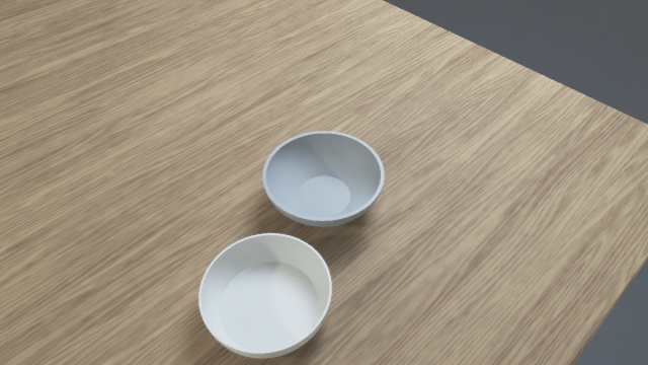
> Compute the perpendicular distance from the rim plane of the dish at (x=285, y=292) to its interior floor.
3 cm
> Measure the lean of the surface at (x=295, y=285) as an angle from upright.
90°
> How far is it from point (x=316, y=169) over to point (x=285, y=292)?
15 cm
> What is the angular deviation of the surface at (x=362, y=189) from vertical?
50°
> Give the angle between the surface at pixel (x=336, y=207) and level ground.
2°
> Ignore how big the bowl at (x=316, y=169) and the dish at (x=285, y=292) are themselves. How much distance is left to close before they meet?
2 cm
